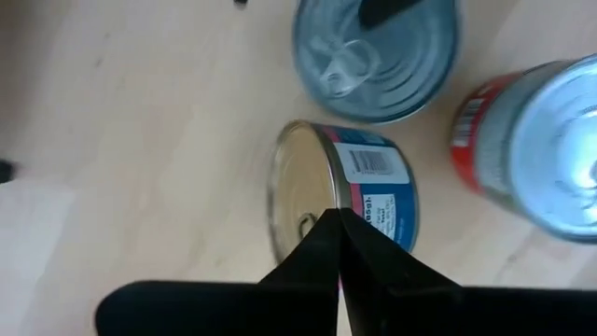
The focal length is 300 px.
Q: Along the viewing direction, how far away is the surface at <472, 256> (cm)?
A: 20.9 centimetres
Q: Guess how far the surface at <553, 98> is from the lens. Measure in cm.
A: 12.9 centimetres
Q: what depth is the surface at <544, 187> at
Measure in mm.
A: 137 millimetres
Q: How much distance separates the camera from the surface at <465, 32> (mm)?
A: 181 millimetres
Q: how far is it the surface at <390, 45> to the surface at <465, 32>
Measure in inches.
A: 2.4 inches
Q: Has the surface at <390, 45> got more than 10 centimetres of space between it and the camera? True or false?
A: true
